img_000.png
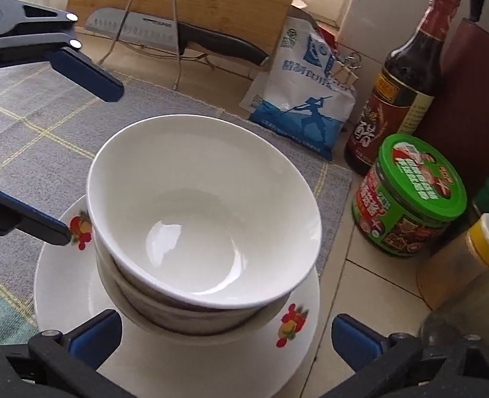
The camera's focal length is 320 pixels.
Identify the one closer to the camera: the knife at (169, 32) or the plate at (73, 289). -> The plate.
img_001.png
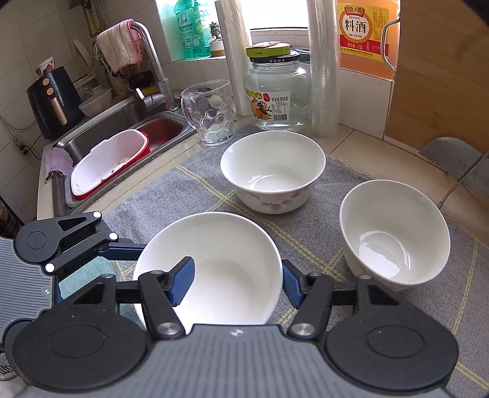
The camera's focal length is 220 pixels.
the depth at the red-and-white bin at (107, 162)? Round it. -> Roughly 20 inches.
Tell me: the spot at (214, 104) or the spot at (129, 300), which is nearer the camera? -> The spot at (129, 300).
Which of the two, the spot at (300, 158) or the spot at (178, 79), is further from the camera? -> The spot at (178, 79).
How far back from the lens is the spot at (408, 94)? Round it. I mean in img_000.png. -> Roughly 12 inches.
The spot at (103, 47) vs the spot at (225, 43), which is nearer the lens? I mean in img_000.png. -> The spot at (225, 43).
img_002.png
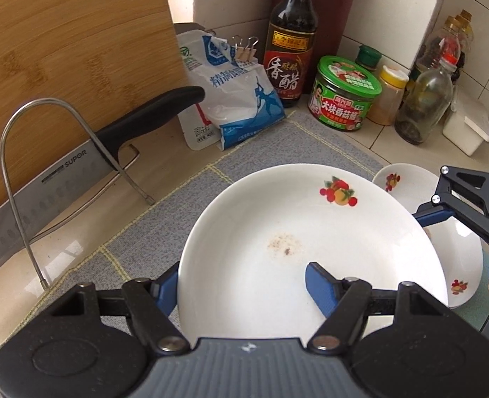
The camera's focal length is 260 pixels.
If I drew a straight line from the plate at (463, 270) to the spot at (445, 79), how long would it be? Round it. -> Roughly 11 inches.
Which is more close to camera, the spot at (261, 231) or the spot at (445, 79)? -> The spot at (261, 231).
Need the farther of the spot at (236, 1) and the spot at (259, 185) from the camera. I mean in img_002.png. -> The spot at (236, 1).
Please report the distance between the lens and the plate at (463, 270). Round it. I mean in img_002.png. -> Roughly 9 inches.
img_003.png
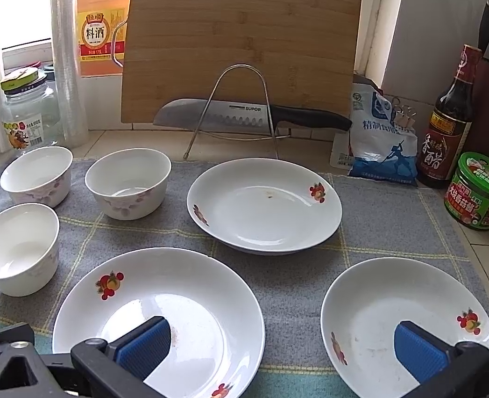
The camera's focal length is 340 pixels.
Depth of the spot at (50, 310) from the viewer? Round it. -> Roughly 12 inches.
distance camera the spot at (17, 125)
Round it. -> Roughly 19 inches.
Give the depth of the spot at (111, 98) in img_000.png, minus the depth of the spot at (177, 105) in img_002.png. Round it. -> -2 inches.
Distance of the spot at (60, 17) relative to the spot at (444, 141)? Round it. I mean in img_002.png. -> Roughly 25 inches.
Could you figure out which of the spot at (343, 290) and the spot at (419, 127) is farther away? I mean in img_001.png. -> The spot at (419, 127).
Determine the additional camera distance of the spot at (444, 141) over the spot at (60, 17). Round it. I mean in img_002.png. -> Roughly 11 inches.
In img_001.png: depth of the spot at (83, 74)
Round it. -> Roughly 38 inches.
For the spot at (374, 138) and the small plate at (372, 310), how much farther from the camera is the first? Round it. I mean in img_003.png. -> Roughly 8 inches.
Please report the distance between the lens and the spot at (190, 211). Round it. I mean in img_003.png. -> Roughly 15 inches.
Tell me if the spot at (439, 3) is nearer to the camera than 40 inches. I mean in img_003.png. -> Yes.
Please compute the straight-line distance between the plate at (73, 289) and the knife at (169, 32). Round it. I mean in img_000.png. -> Roughly 14 inches.
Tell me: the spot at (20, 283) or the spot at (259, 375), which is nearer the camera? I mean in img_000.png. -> The spot at (259, 375).
